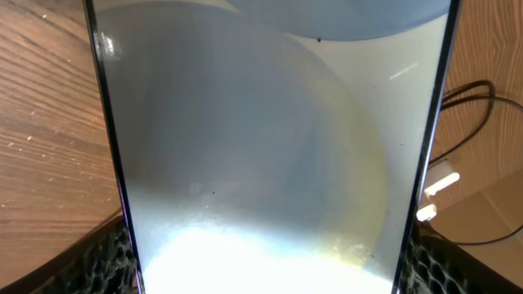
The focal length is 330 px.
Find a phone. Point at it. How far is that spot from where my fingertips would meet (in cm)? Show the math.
Where the fingertips would meet: pixel (271, 234), depth ~ 9.5 cm
Phone: pixel (272, 38), depth ~ 6.6 cm
Forward = object depth - fingertip depth = 6.6 - 9.5 = -2.9 cm
Right of the fingertips ~ 0.0 cm
Down from the fingertips ~ -5.0 cm
Straight-line distance = sqrt(forward**2 + right**2 + down**2) = sqrt((-2.9)**2 + 0.0**2 + (-5.0)**2) = 5.8 cm
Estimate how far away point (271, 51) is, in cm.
6.6
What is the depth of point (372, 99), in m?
0.069
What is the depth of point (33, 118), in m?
0.185
